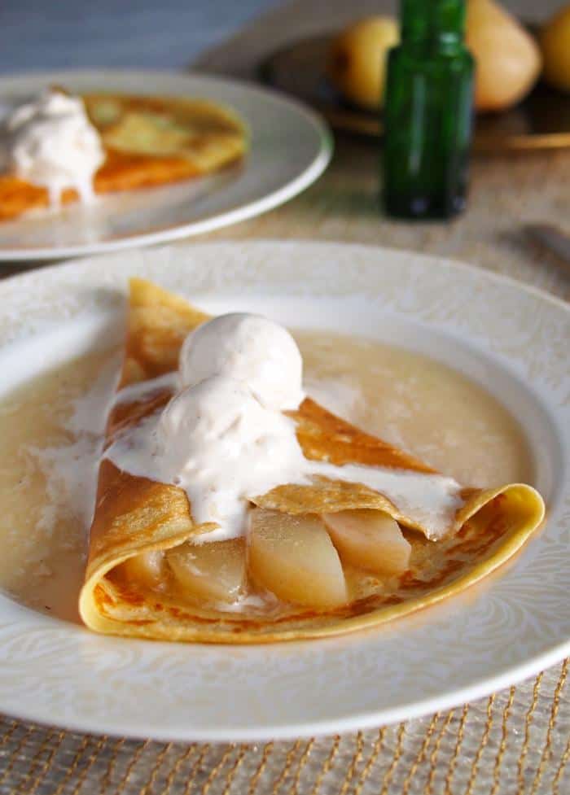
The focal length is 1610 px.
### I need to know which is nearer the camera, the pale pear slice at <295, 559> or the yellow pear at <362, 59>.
The pale pear slice.

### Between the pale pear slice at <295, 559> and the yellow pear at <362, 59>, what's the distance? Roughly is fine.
51 cm.

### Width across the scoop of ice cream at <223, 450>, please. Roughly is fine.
6 cm.

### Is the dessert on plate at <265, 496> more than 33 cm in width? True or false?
False.

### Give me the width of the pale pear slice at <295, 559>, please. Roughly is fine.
3 cm.

